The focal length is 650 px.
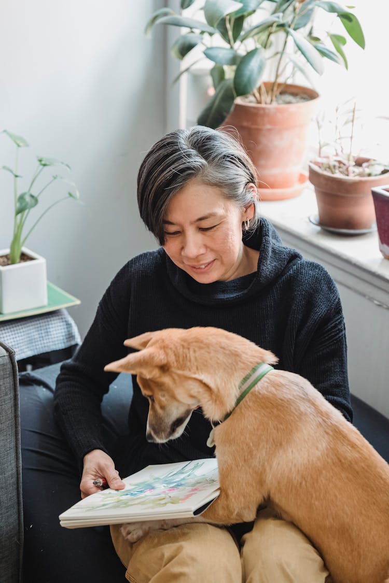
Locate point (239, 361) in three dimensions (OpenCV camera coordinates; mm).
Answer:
(81, 126, 1168)

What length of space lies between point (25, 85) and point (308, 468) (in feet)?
6.11

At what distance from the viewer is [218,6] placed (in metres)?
2.07

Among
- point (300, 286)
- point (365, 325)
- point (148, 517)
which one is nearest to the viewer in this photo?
point (148, 517)

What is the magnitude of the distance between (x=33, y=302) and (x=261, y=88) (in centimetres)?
115

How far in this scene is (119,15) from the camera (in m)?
2.54

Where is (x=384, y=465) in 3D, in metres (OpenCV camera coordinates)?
(0.34, 0.31, 1.17)

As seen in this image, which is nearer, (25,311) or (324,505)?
(324,505)

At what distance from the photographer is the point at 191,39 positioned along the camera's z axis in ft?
7.52

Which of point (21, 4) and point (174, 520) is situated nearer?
point (174, 520)

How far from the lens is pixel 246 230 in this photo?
1600mm

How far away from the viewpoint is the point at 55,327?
2.28 metres

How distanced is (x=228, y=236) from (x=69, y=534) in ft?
2.42

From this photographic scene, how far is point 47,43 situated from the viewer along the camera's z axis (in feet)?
7.97

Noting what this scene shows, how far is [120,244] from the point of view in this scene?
291cm

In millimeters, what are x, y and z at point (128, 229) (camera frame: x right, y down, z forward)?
(-291, -274, 2900)

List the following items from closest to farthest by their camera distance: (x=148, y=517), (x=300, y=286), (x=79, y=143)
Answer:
(x=148, y=517) → (x=300, y=286) → (x=79, y=143)

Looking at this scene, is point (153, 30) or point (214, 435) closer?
point (214, 435)

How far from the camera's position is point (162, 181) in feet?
4.56

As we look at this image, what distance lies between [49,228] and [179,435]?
1637mm

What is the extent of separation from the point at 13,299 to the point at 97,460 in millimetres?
893

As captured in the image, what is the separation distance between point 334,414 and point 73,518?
499 mm

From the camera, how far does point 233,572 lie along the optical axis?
1.16m
